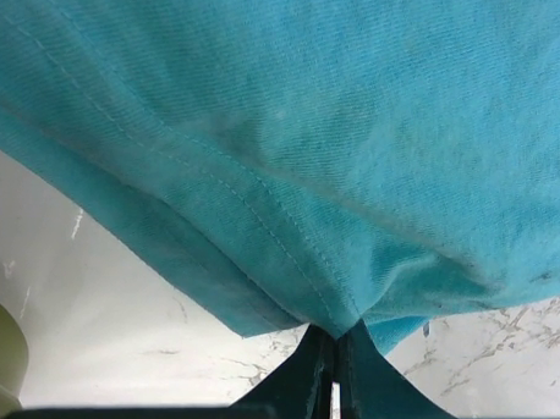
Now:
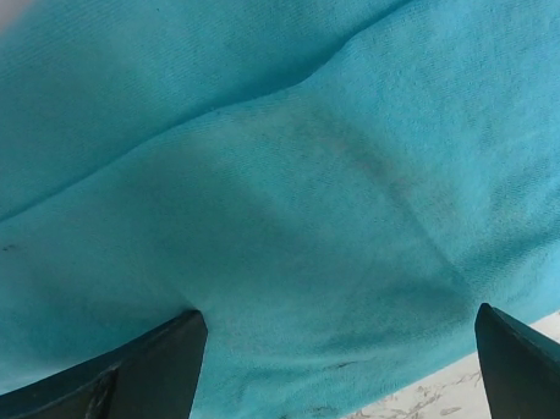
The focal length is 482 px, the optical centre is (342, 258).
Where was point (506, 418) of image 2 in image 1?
on the gripper
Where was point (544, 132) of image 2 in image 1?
out of view
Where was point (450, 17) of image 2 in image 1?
out of view
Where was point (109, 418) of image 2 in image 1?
on the gripper
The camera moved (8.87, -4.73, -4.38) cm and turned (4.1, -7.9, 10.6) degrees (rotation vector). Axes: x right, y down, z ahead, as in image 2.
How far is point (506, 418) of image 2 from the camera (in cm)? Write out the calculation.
Match in image 1: it moves with the camera, so can't triangulate
Depth by eye ≈ 12.1 cm
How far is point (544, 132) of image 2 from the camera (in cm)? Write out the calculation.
Match in image 1: out of view, so can't triangulate
Depth by eye ≈ 12.5 cm
